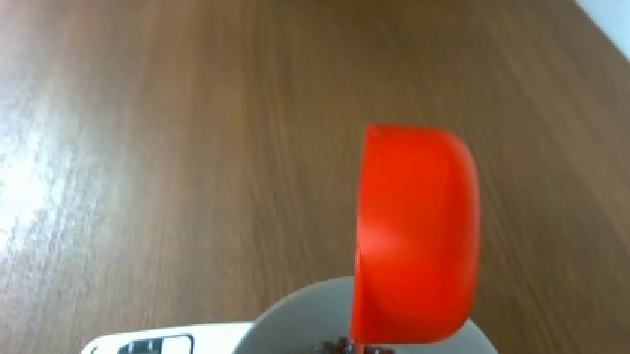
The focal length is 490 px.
[INFO] camera range to point (200, 120): 0.428 m
[INFO] real distance point (20, 24) to point (144, 338): 0.400 m
[INFO] estimated depth of point (144, 338): 0.272 m
